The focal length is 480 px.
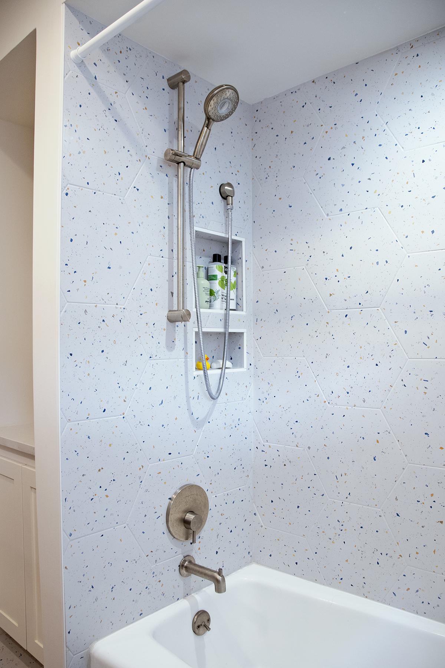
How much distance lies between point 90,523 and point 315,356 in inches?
37.2

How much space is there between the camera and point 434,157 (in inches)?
58.2

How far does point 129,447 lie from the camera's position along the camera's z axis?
1.48 metres

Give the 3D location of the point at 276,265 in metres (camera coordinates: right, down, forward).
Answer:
(0.22, -0.27, 1.90)

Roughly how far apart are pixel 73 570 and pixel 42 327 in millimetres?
681

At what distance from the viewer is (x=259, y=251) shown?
1966 mm

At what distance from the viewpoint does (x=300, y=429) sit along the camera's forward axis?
1.80m

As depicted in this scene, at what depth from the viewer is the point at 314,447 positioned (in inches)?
68.9

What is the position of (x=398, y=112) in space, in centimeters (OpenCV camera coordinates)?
(57, -72, 155)

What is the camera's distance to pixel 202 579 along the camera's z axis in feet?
5.56

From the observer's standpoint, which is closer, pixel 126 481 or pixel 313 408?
pixel 126 481

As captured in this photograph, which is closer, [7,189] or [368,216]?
[368,216]

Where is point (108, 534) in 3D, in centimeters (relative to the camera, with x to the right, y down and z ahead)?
(-34, 59, 141)

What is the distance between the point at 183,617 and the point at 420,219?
1494 millimetres

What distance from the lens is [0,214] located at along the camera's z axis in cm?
204

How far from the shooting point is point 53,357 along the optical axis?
4.30 ft

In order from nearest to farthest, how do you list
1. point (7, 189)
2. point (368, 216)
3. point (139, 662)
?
point (139, 662) < point (368, 216) < point (7, 189)

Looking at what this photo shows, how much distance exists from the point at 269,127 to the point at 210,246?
0.54 metres

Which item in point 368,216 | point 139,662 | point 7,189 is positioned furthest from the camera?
point 7,189

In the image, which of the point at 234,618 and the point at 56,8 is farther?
the point at 234,618

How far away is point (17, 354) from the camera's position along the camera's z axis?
210 centimetres

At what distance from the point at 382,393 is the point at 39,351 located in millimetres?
1086

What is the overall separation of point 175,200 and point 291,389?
0.82 metres
